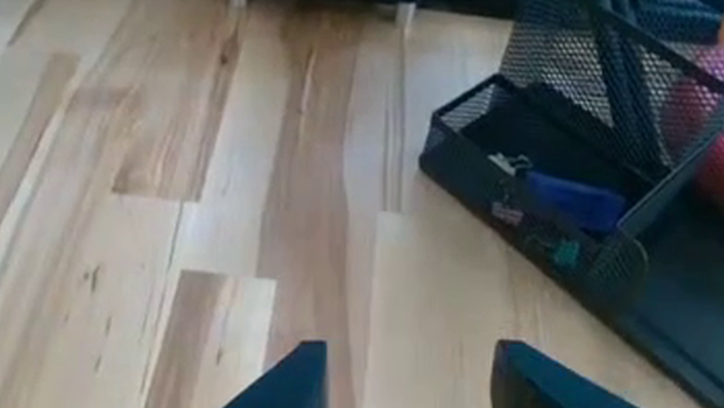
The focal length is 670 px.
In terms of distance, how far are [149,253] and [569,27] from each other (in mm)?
217

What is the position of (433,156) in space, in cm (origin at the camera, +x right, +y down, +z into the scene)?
(3.6, -2.3, 34.3)

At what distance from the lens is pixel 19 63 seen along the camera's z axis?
37.9 centimetres

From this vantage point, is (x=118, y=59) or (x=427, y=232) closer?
(x=427, y=232)

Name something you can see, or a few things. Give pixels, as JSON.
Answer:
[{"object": "black mesh organizer", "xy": [675, 243]}]

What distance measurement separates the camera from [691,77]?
0.28 m

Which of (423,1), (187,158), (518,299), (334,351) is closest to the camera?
(334,351)

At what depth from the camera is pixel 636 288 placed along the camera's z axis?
294mm

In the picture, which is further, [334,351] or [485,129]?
[485,129]

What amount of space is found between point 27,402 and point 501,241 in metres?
0.22

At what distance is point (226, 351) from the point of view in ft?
0.93

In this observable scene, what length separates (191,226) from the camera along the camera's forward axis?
0.32 meters

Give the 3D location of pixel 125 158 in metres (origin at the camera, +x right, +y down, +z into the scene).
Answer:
(-0.120, -0.023, 0.344)

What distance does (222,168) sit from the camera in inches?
13.59

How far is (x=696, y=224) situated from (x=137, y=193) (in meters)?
0.28

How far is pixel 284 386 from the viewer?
84mm

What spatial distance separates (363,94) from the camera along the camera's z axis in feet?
1.28

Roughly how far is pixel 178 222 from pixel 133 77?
106mm
